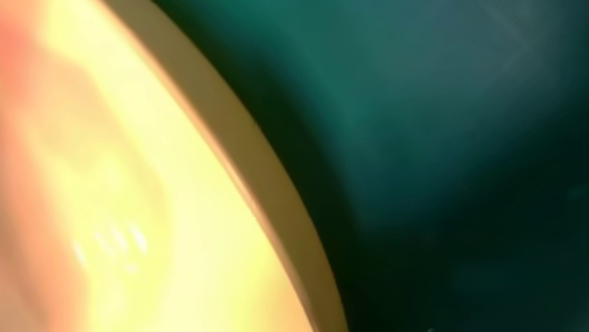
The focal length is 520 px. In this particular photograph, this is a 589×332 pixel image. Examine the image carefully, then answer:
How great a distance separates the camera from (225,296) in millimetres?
112

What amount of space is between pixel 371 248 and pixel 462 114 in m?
0.03

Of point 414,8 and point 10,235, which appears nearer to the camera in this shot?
point 414,8

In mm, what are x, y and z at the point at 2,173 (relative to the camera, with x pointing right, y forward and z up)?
(-70, 133, -2)

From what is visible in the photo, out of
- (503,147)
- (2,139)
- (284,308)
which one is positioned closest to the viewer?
(503,147)

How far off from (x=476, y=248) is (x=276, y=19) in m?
0.05

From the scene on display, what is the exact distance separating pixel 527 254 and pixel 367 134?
1.28 inches

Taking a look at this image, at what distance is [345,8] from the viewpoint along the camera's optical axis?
80mm

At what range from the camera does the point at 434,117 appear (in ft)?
0.26

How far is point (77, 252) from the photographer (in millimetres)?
131

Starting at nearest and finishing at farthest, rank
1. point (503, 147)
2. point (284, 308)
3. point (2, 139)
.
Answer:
1. point (503, 147)
2. point (284, 308)
3. point (2, 139)

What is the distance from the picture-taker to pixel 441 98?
7.8 centimetres

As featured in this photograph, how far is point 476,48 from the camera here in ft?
0.24

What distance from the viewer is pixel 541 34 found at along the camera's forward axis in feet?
0.22

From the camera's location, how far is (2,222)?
0.462 feet

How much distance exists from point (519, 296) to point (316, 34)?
5.5 centimetres

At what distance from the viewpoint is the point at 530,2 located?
0.07 metres

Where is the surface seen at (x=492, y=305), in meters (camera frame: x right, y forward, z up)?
(0.035, 0.086, -0.024)

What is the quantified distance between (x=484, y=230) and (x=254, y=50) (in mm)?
49

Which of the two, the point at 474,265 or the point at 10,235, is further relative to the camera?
the point at 10,235

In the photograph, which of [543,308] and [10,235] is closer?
[543,308]

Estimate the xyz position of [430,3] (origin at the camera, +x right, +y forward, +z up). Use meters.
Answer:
(0.019, 0.074, 0.023)

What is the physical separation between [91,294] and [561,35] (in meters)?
0.12
